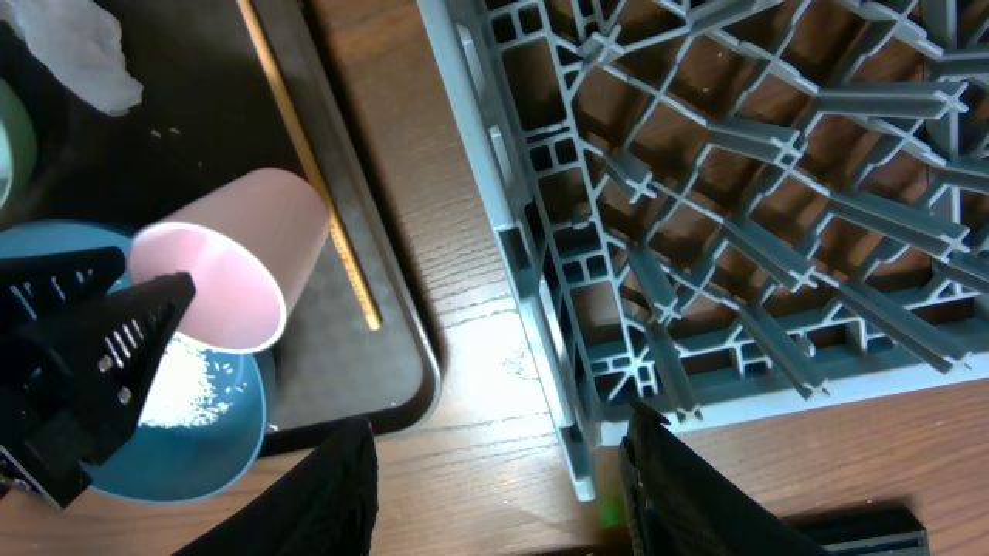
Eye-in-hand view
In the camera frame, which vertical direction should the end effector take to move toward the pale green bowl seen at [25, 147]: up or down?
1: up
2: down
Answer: 1
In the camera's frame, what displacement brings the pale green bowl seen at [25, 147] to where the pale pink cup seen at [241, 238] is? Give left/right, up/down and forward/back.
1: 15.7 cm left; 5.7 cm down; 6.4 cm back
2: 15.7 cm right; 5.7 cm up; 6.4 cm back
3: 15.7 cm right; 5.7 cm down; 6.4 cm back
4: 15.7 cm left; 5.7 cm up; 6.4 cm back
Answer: 3
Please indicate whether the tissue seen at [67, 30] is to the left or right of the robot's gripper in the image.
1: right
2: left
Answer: 2
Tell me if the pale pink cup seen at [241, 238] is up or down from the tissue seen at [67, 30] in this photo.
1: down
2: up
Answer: 1
